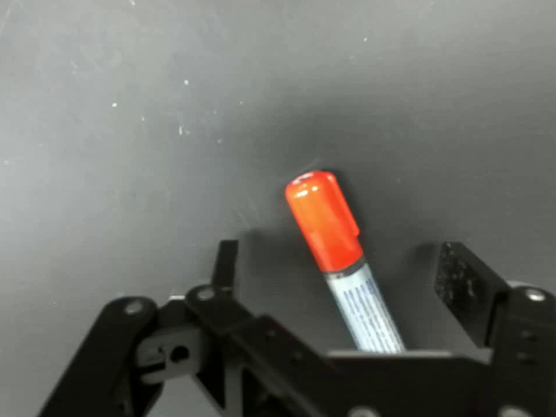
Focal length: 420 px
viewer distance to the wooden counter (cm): Can't see any wooden counter
marker pixel: (344, 260)
